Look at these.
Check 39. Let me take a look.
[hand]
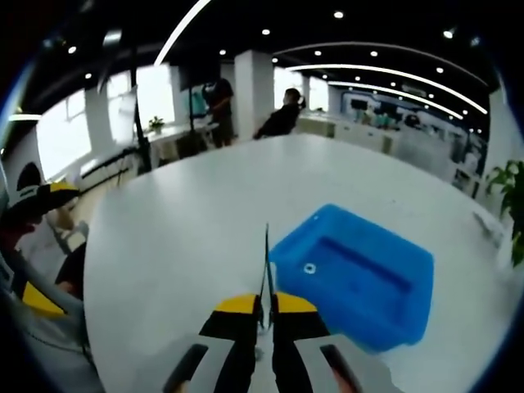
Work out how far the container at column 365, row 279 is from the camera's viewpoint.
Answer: Somewhere near 180 mm.
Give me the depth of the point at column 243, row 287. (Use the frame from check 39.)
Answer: Estimated at 186 mm.
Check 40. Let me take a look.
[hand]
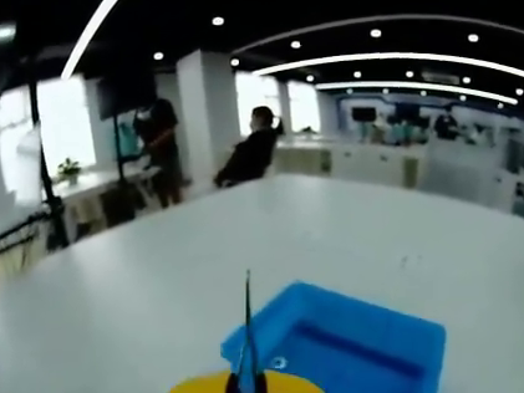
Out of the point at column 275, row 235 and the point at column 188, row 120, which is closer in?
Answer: The closer one is the point at column 275, row 235.
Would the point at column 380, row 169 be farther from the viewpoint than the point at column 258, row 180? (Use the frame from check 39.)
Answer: Yes
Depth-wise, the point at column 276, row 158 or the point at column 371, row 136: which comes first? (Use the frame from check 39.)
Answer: Should be the point at column 276, row 158.
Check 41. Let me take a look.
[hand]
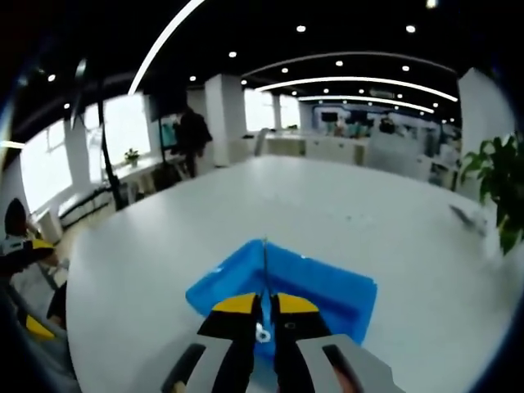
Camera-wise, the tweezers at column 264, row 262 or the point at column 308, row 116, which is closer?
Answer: Should be the tweezers at column 264, row 262.
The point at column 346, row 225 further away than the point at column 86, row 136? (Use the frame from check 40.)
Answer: No
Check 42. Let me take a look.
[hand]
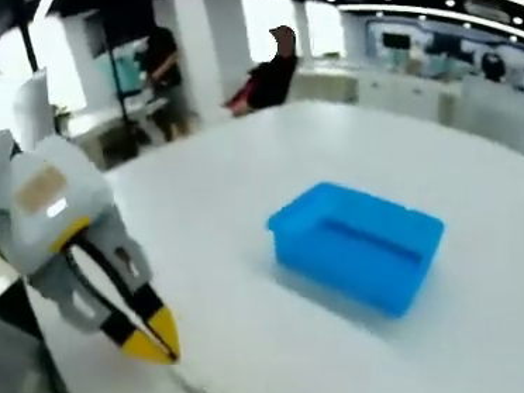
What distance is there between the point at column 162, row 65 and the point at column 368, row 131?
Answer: Approximately 2180 mm.
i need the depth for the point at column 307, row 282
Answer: That's 308 mm.
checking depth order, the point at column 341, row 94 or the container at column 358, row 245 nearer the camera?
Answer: The container at column 358, row 245 is closer.
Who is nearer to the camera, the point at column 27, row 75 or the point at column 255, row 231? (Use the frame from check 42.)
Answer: That's the point at column 255, row 231.
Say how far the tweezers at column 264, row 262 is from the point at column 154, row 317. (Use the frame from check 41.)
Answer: I'd say 182 mm.
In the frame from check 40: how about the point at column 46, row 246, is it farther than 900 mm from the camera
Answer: Yes
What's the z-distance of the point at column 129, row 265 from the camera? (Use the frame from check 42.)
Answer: Depth: 198 mm.
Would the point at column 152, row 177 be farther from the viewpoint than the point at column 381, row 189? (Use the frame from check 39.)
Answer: Yes
